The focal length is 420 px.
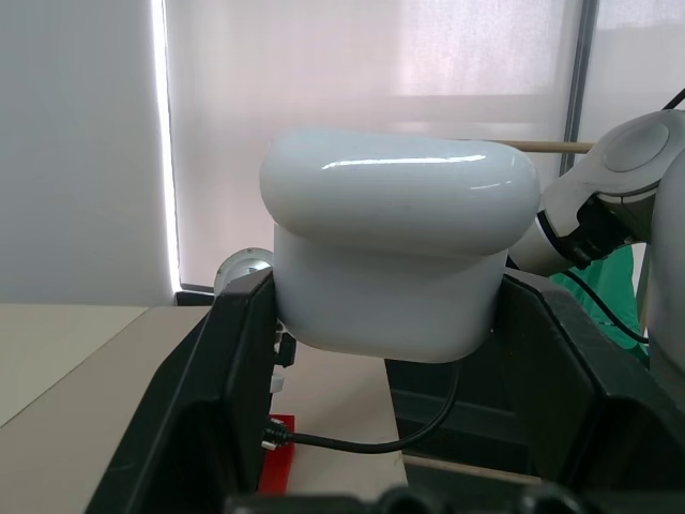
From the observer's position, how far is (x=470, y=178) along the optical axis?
0.244ft

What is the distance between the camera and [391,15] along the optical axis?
0.970 m

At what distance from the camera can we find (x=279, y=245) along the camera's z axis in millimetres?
90

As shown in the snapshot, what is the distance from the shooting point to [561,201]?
12.22 inches

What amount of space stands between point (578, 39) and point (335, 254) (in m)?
1.127

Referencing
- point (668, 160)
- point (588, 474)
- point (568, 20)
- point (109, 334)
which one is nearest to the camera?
point (588, 474)

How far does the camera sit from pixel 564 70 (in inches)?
37.75

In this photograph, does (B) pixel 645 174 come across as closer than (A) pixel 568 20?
Yes

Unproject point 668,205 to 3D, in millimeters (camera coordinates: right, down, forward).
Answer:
(198, -33, 252)

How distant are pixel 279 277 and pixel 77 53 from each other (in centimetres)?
107.3

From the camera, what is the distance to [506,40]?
95.5 cm

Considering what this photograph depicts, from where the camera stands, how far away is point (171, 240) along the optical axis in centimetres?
119.6

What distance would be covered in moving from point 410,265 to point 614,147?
0.281m

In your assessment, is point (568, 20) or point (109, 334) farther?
point (568, 20)

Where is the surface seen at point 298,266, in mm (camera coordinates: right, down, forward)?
(-9, 1, 89)

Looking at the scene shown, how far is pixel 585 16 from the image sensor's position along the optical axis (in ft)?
3.041

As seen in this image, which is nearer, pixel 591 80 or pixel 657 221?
pixel 657 221

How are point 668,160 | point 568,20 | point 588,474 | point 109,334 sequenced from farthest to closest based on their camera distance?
point 568,20, point 109,334, point 668,160, point 588,474

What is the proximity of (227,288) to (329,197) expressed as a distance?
0.031 m

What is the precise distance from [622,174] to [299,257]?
0.918ft

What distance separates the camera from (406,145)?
0.257 ft

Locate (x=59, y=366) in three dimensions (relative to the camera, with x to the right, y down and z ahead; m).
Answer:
(-0.340, 0.129, 0.499)

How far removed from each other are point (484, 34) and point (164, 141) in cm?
84.1
